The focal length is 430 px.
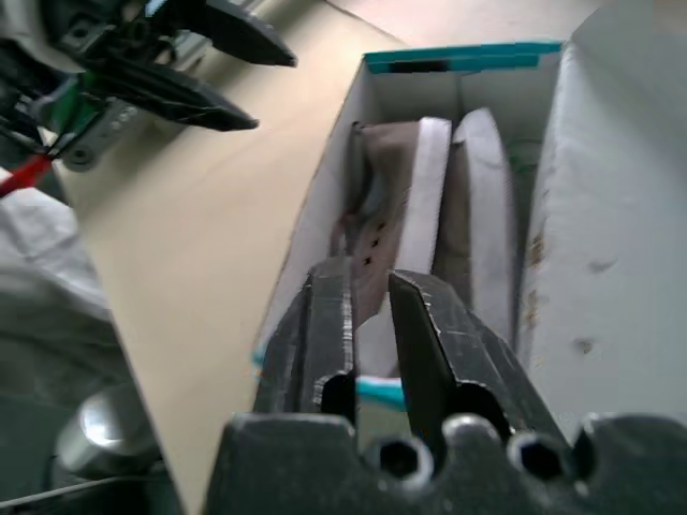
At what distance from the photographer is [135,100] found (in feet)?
0.689

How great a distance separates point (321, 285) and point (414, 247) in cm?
12.7

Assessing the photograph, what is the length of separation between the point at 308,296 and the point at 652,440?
54 mm

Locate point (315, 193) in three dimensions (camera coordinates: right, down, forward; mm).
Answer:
(-14, -38, 239)

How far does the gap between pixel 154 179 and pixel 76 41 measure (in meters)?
0.190

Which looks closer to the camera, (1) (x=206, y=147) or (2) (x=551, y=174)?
(2) (x=551, y=174)

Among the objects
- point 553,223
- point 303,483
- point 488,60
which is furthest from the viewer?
point 488,60

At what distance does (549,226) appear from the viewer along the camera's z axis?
6.62 inches

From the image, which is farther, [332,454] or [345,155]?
[345,155]

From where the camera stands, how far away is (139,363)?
29.1 centimetres

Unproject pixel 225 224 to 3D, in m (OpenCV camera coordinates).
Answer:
(-0.085, -0.027, 0.318)

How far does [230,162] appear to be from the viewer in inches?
13.50

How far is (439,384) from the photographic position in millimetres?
66

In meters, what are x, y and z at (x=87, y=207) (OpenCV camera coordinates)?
(-0.236, -0.050, 0.393)

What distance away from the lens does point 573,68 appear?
18.6cm

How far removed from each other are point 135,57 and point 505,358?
22.4 cm

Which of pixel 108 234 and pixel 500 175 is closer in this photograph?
pixel 500 175

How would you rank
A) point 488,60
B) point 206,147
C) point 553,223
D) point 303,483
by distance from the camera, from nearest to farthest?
point 303,483, point 553,223, point 488,60, point 206,147

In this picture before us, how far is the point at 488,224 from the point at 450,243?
22 millimetres

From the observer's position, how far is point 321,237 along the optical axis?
0.248m

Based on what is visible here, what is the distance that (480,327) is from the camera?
0.073 m

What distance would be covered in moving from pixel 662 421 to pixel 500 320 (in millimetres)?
111

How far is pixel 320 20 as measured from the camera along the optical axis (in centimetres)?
38.6
